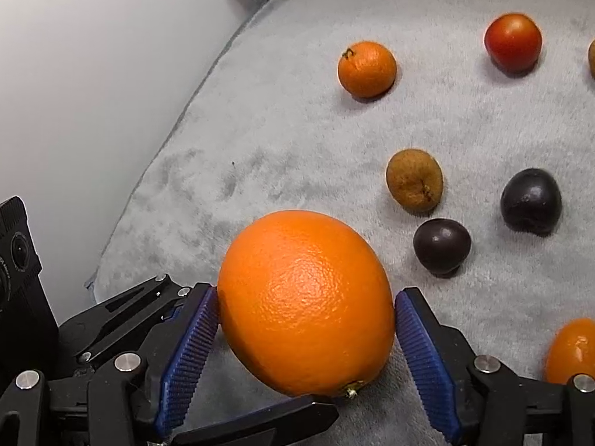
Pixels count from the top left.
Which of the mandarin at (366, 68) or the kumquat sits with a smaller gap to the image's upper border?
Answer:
the mandarin
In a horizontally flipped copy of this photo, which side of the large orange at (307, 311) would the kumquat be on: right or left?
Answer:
left
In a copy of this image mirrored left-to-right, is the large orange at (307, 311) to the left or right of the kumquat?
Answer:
right
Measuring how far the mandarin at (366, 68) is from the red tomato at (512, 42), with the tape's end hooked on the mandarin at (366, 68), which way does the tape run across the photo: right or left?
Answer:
right
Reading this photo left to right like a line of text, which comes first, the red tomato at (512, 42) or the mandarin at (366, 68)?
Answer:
the mandarin
